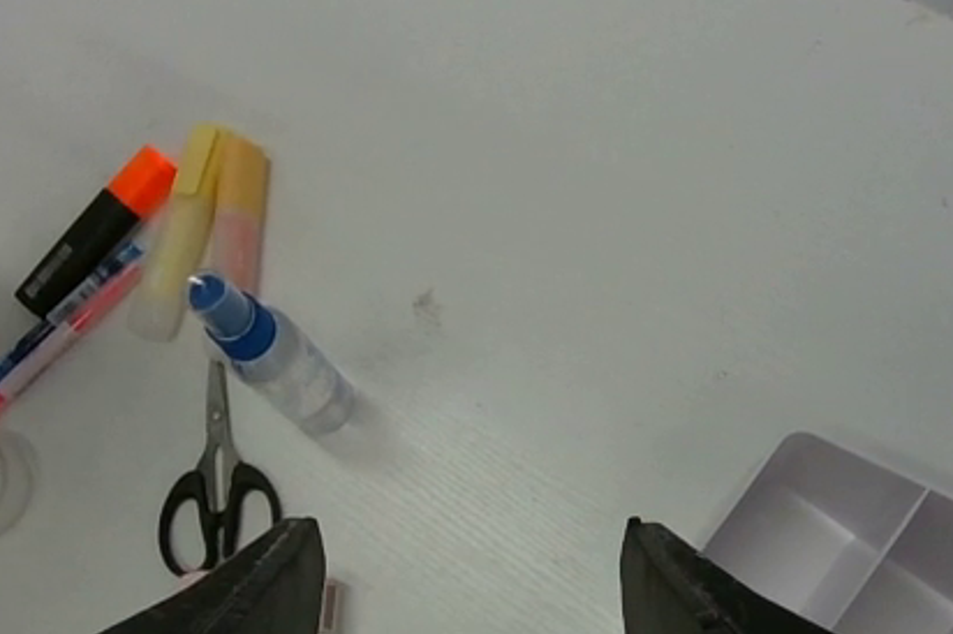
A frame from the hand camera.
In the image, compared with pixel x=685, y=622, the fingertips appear higher.
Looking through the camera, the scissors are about 42.8 centimetres away.
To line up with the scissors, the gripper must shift left.
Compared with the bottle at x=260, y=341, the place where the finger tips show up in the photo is lower.
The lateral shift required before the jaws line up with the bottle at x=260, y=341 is 7.8 centimetres to the left.
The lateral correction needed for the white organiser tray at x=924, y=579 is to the right.
